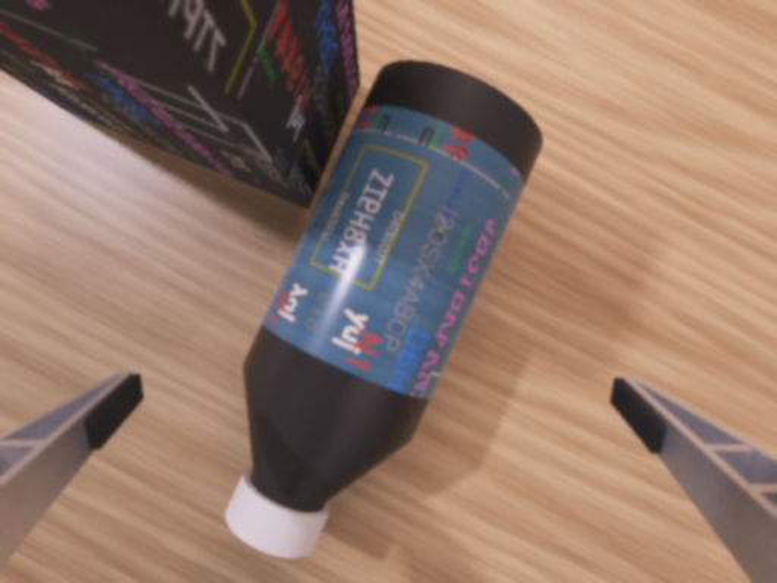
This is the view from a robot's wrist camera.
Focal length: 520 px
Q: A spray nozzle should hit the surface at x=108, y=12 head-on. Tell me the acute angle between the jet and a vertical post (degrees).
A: about 90°
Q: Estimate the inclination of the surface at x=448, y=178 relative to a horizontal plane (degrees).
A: about 10°
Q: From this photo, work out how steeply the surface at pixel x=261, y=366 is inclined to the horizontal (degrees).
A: about 46°
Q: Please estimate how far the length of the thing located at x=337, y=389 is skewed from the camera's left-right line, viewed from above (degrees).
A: about 66°
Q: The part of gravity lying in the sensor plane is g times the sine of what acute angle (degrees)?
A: about 2°
